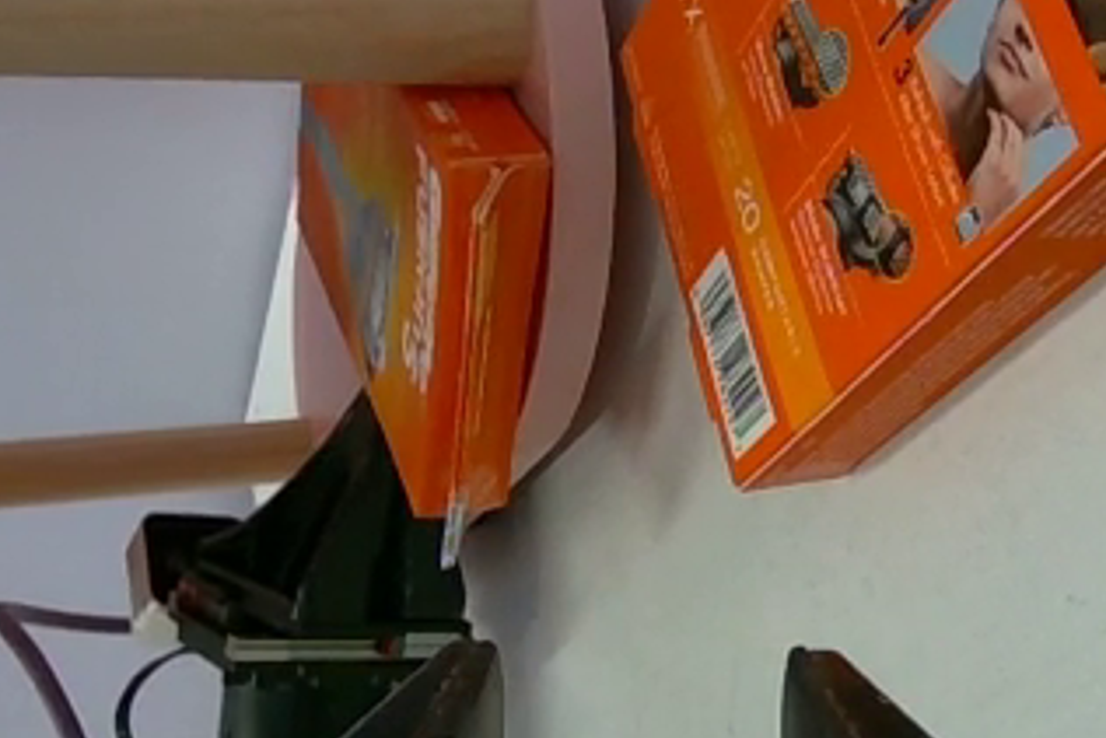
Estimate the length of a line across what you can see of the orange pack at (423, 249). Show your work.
Actual span ≈ 10.9 cm
Edge pixels: (423, 89), (423, 515)
Apparent span = 515 - 89 = 426 px
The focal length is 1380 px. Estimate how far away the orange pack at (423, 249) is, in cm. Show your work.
Depth = focal length · actual span / apparent span = 1380 · 10.9 / 426 = 35.3 cm
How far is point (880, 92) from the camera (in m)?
0.197
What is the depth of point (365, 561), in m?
0.425
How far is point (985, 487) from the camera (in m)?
0.225
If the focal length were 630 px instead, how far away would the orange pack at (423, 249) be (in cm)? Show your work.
Depth = focal length · actual span / apparent span = 630 · 10.9 / 426 = 16.1 cm
